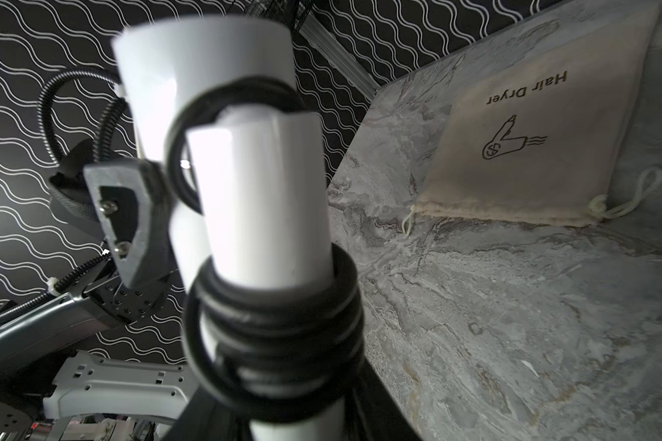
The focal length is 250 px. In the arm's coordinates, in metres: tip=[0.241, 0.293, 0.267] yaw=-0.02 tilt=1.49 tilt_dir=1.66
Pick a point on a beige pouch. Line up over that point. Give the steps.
Beige pouch: at (533, 125)
Going straight down, the gripper lands: below the image
Gap right in the image ≈ 0.184 m
Gap up in the image ≈ 0.276 m
Image right, in the arm's axes = (cos(yaw), sin(yaw)) = (cos(-0.02), sin(-0.02)) = (1.000, -0.020)
Image up, in the arm's axes = (-sin(yaw), cos(yaw)) = (0.020, 1.000)
Move = gap right · image right + gap up · image up = 0.184 · (1.000, -0.020) + 0.276 · (0.020, 1.000) = (0.190, 0.272) m
New position = tip + move = (0.241, 0.293) + (0.190, 0.272) = (0.431, 0.565) m
Length of the move = √(0.190² + 0.272²) = 0.332 m
Already lined up (within 0.02 m)? 0.332 ≥ 0.02, so no
